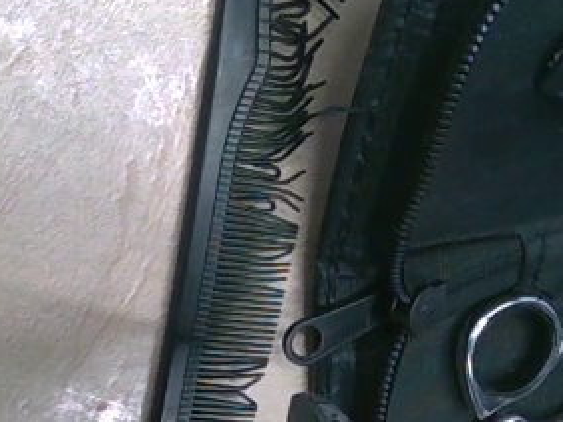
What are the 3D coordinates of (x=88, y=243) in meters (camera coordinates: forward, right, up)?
(0.154, -0.036, -0.006)

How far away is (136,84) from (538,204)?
3.64 inches

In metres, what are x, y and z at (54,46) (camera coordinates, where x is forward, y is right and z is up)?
(0.144, -0.039, 0.028)

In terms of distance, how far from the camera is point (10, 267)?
0.148m

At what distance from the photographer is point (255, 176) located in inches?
6.56

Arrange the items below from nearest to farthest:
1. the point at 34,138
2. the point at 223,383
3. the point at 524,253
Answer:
the point at 34,138 < the point at 223,383 < the point at 524,253

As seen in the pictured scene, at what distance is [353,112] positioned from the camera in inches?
6.42

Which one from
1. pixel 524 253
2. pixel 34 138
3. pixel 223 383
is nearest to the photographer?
pixel 34 138

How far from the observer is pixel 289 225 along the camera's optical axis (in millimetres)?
173

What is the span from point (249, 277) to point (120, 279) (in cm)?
2.7

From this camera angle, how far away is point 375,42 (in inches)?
6.36

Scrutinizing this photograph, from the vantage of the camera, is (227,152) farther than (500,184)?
No

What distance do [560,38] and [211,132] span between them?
0.071 meters

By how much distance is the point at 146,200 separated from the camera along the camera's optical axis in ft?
0.519

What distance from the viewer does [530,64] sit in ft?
0.575

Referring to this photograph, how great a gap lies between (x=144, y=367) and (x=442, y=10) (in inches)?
3.40

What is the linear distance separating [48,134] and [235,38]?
0.039 m

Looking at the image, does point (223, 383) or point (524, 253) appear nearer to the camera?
point (223, 383)

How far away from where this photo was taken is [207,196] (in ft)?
0.533

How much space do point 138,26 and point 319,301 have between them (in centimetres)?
6.5

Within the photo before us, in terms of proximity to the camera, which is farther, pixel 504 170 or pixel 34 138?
pixel 504 170

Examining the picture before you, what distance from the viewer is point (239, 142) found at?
0.535ft

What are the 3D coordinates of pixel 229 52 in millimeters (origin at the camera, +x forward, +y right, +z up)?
(159, -10, 29)
